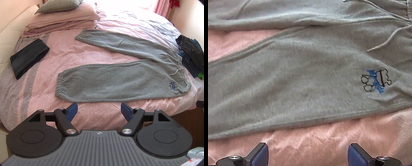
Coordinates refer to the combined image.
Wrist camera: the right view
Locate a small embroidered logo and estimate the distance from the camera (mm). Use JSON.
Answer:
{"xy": [376, 83], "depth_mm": 452}

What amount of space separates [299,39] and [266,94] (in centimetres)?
16.7

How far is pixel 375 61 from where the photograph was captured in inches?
18.77

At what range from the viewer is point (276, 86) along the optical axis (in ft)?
1.560

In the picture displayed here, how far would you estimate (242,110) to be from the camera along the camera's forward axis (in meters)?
0.451

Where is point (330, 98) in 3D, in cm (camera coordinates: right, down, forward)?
(4.3, 3.2, 45.3)

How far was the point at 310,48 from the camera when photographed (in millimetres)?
514

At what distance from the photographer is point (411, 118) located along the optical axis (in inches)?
16.21

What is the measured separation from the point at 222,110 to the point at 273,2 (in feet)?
1.255

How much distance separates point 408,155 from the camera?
41.8cm

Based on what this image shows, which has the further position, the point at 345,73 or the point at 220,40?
the point at 220,40

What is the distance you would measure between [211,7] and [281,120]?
52.6 centimetres

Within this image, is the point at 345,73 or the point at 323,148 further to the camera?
the point at 345,73

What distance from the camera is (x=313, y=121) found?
1.399ft

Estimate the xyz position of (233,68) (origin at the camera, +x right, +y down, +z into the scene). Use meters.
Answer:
(-0.191, -0.037, 0.524)

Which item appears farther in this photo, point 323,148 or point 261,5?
point 261,5

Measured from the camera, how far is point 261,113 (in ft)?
1.467

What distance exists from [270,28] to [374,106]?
349 mm
